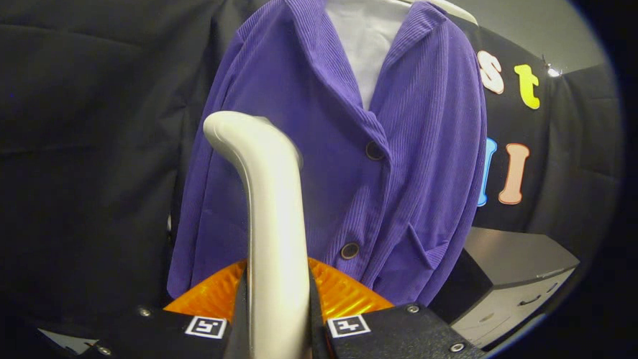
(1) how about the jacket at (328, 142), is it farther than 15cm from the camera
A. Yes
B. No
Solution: A. Yes
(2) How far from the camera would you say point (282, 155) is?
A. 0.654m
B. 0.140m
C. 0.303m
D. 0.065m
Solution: B. 0.140m
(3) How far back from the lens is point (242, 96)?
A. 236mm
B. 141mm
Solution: A. 236mm
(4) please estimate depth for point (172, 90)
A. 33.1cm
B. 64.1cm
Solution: B. 64.1cm
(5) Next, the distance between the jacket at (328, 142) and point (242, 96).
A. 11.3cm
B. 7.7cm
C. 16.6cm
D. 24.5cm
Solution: A. 11.3cm
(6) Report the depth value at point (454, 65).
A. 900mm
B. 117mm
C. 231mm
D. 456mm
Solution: C. 231mm
